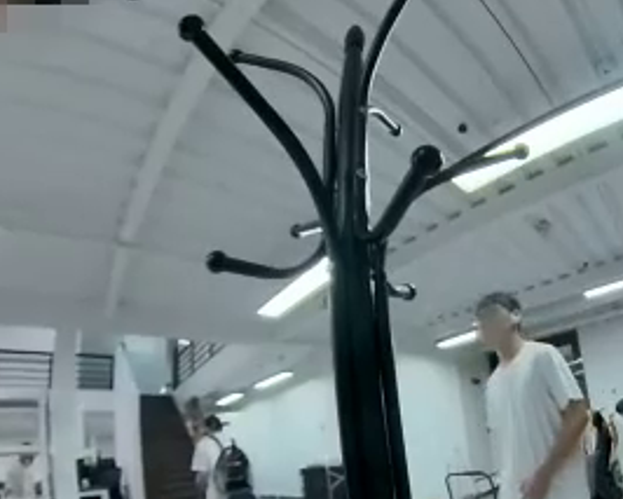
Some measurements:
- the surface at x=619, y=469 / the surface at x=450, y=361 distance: 9 feet
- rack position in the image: x=361, y=303
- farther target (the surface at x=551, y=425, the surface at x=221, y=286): the surface at x=221, y=286
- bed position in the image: can't see any bed
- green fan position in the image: green fan not found
